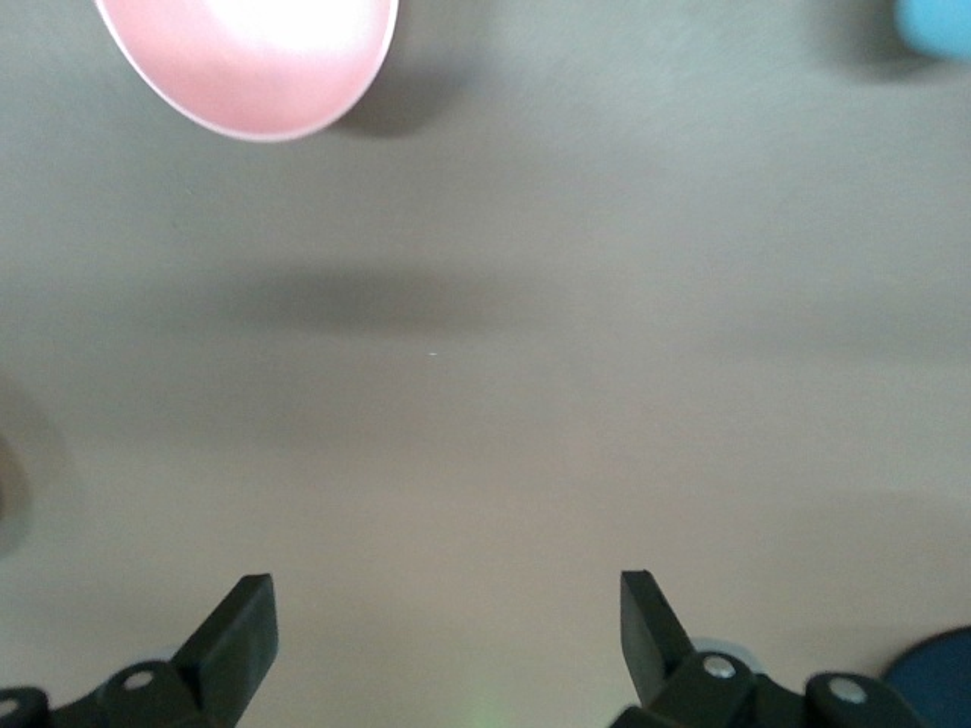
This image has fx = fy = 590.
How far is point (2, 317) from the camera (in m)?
0.401
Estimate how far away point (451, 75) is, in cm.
31.3
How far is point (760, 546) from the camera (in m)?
0.440
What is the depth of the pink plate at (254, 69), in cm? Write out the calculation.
Real span ≈ 11.9 cm
Edge pixels: (137, 70), (377, 70)
Span in the image = 377 - 137 = 240 px
Depth = focal length · real span / span in the image = 590 · 11.9 / 240 = 29.3 cm
